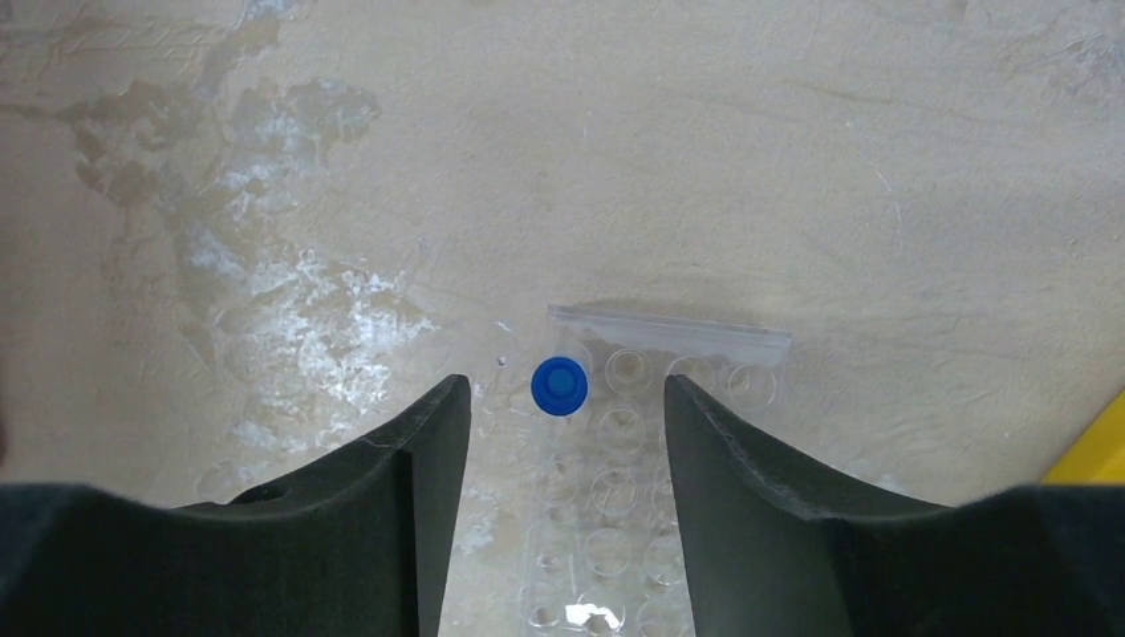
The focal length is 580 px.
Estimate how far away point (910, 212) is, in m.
0.206
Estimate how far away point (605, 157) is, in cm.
21.5
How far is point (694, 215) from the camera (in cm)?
21.2
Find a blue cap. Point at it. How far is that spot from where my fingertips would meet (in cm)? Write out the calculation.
Where the fingertips would meet: at (566, 386), depth ≈ 15.0 cm
Blue cap: at (560, 388), depth ≈ 12.7 cm
Ahead = object depth - fingertip depth = 12.7 - 15.0 = -2.3 cm
Right of the fingertips ≈ -0.1 cm
Down from the fingertips ≈ -0.2 cm
Distance = √(ahead² + right² + down²) = √((-2.3)² + (-0.1)² + (-0.2)²) = 2.3 cm
